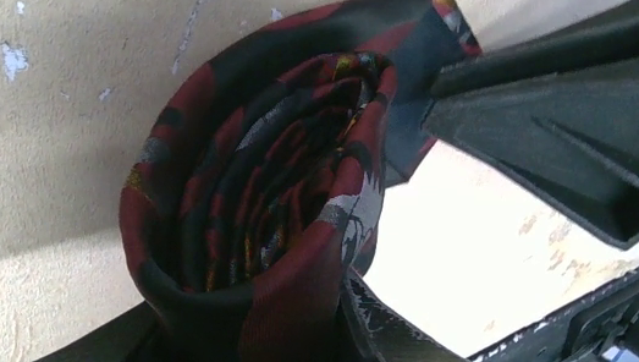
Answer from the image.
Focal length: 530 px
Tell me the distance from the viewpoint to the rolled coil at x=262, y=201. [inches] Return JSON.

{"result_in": 5.7}

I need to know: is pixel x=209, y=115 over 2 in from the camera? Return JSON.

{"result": true}

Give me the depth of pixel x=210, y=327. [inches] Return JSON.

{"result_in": 3.7}

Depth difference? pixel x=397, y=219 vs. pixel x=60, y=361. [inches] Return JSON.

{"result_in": 6.2}

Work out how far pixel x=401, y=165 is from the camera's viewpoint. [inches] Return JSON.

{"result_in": 8.2}

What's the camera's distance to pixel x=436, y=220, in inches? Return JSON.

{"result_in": 9.9}

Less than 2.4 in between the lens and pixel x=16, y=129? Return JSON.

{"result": false}

